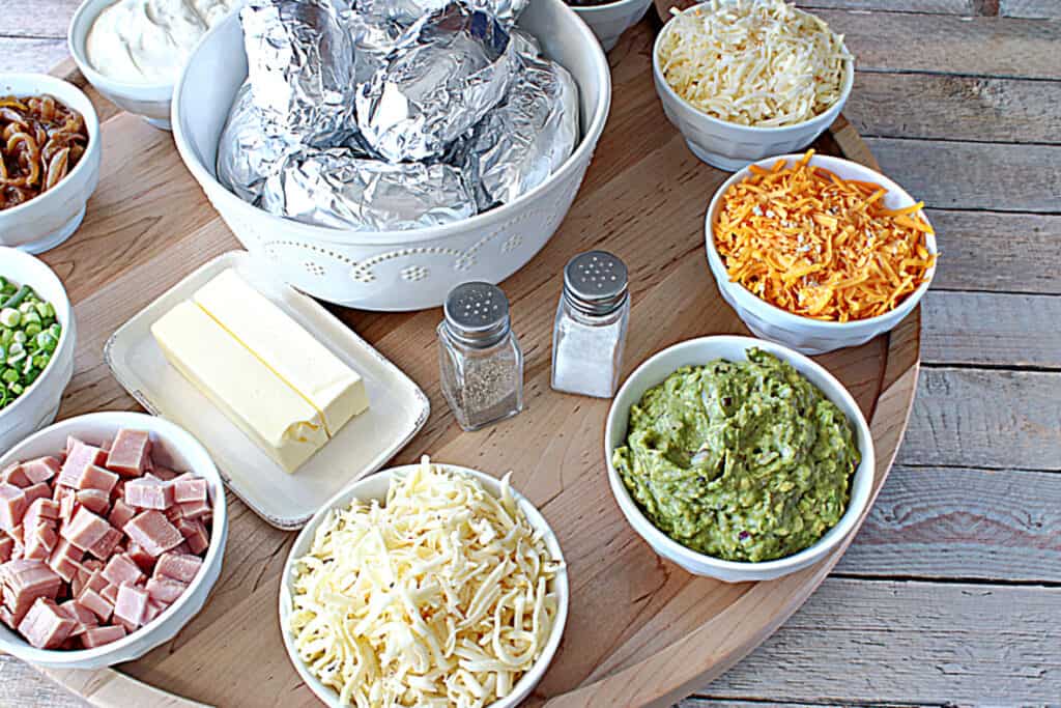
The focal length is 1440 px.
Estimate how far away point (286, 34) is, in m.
0.800
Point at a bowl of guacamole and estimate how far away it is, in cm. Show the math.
Pixel: (739, 457)
Opposite edges: (609, 415), (868, 500)
Apparent span = √((868 − 609)² + (500 − 415)²) = 273 px
Real span ≈ 14.4 cm
Depth = focal length × real span / apparent span = 1440 × 14.4 / 273 = 76.0 cm
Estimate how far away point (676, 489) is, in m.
0.748
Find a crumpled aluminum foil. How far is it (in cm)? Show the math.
Pixel: (366, 192)
Opposite edges: (264, 186), (475, 201)
Apparent span = √((475 − 264)² + (201 − 186)²) = 212 px
Real span ≈ 11.7 cm
Depth = focal length × real span / apparent span = 1440 × 11.7 / 212 = 79.5 cm
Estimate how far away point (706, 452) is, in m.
0.757
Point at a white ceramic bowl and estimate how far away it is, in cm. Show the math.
Pixel: (706, 357)
Opposite edges: (629, 378), (843, 537)
Apparent span = √((843 − 629)² + (537 − 378)²) = 267 px
Real span ≈ 14.4 cm
Depth = focal length × real span / apparent span = 1440 × 14.4 / 267 = 77.7 cm
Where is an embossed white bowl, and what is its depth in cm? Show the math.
Pixel: (795, 322)
Opposite edges: (740, 316), (922, 213)
Apparent span = √((922 − 740)² + (316 − 213)²) = 209 px
Real span ≈ 12.2 cm
Depth = focal length × real span / apparent span = 1440 × 12.2 / 209 = 84.1 cm
